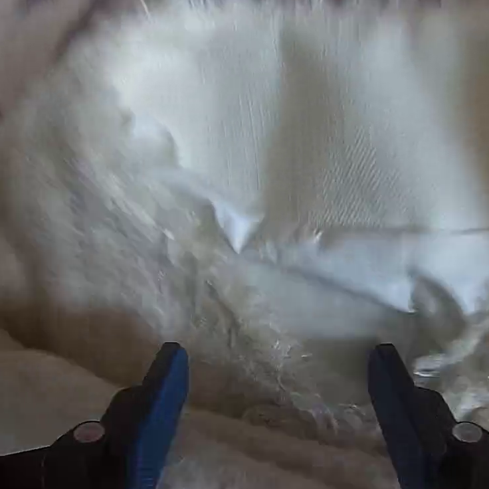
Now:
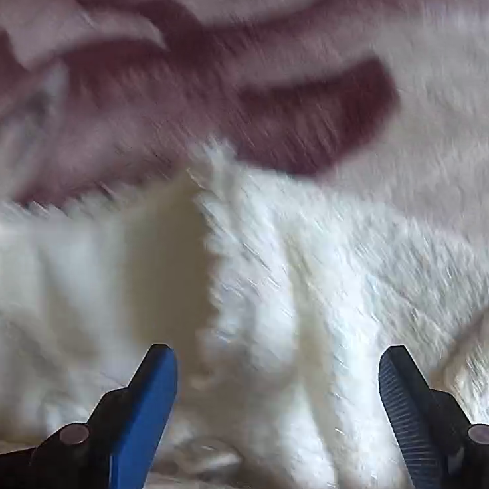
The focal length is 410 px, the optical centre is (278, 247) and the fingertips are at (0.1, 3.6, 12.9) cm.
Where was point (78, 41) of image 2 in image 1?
out of view
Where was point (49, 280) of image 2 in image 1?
[311, 91]
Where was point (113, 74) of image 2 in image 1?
out of view
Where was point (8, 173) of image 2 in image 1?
out of view
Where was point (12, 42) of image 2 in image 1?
out of view
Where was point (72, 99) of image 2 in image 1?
out of view
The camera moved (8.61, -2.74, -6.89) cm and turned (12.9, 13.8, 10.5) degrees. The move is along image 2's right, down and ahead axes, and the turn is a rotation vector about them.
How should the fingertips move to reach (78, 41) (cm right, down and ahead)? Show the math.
In image 1: out of view, so can't triangulate
Estimated depth ≈ 20.5 cm
Right of the camera ≈ -12.2 cm
Down from the camera ≈ -12.6 cm
From the fingertips = (right, down, depth) − fingertips = (-12.2, -12.6, 20.5) − (0.1, 3.6, 12.9) = (-12.3, -16.2, 7.6) cm
Between the fingers? no
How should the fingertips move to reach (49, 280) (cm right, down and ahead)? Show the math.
In image 1: (311, 91)
Lens distortion: too large to triangulate
Estimated depth ≈ 18.3 cm
Right of the camera ≈ -11.5 cm
Down from the camera ≈ 1.6 cm
From the fingertips = (right, down, depth) − fingertips = (-11.5, 1.6, 18.3) − (0.1, 3.6, 12.9) = (-11.6, -2.0, 5.4) cm
Between the fingers? no
